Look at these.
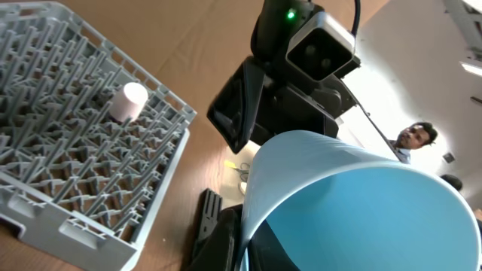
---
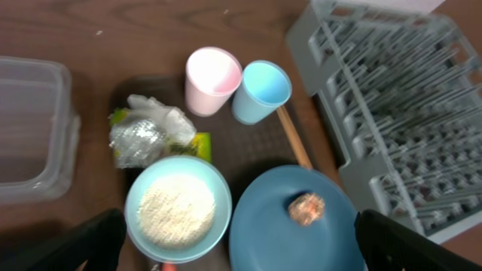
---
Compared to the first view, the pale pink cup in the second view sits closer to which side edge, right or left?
Right
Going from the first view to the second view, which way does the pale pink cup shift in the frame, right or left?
Right
